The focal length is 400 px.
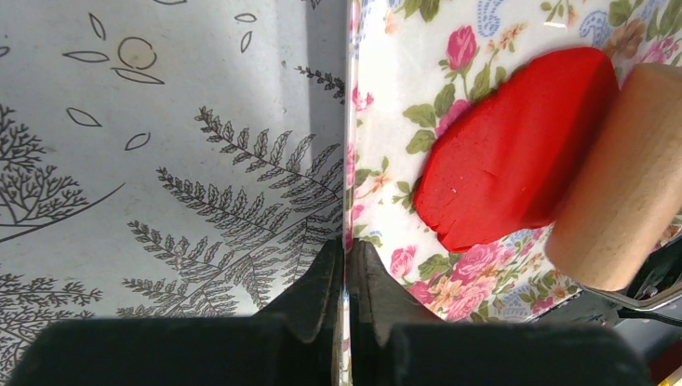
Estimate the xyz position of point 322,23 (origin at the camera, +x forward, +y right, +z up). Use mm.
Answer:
(106, -5, 45)

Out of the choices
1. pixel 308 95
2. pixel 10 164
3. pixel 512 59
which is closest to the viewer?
pixel 10 164

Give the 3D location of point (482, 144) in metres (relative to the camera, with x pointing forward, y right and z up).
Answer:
(0.151, 0.054, 0.018)

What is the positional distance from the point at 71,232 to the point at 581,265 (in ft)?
0.645

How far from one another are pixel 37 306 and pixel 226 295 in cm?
5.3

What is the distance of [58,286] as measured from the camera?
0.368ft

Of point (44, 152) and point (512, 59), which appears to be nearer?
point (44, 152)

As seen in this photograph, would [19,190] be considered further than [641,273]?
No

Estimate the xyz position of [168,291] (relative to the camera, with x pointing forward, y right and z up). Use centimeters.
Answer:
(13.0, -5.5, -3.2)

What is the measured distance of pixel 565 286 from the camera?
268 millimetres

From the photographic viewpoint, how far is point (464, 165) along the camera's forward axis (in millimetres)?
153

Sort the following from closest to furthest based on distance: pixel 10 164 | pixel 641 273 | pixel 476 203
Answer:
pixel 10 164
pixel 476 203
pixel 641 273

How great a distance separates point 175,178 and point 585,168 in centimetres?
16.8

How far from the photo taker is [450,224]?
17.0 centimetres

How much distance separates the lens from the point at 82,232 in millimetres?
107

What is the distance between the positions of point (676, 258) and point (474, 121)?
0.373 meters

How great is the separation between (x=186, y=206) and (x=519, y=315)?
22.8cm

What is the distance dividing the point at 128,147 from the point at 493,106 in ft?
0.385

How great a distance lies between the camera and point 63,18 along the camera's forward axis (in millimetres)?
82

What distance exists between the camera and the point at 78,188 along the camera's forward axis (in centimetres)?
10.1

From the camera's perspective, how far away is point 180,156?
0.108 metres

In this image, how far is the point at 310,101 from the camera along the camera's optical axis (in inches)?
4.59

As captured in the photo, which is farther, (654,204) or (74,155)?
(654,204)
